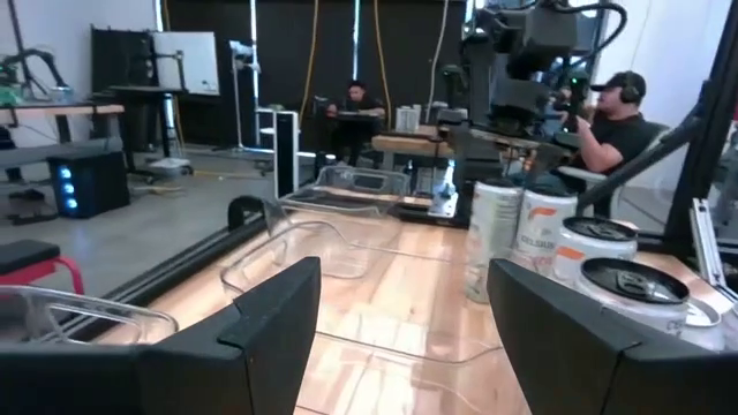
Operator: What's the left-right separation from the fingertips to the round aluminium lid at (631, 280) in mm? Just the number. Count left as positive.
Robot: -153
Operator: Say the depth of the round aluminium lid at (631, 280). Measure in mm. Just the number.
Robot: 233
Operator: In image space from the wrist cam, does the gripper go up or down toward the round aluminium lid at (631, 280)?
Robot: down
